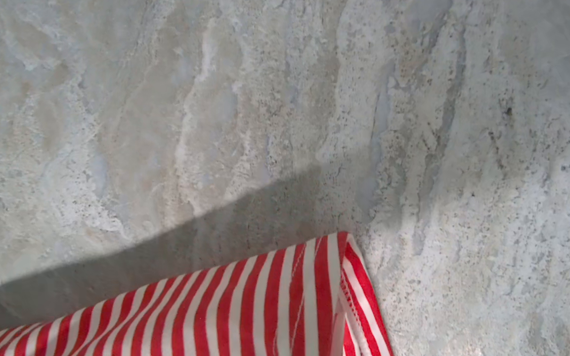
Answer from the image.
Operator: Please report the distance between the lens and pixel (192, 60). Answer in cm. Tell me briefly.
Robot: In camera coordinates, pixel (192, 60) has a depth of 17.3cm.
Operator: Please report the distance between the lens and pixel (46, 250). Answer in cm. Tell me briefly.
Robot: In camera coordinates, pixel (46, 250) has a depth of 18.9cm.
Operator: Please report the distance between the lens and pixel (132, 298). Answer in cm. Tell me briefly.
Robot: In camera coordinates, pixel (132, 298) has a depth of 17.2cm.
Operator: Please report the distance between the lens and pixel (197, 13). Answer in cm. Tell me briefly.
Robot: In camera coordinates, pixel (197, 13) has a depth of 17.2cm.
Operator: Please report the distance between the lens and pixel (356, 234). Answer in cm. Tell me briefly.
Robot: In camera coordinates, pixel (356, 234) has a depth of 15.8cm.
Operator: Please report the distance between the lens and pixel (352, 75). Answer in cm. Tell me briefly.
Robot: In camera coordinates, pixel (352, 75) has a depth of 15.9cm.
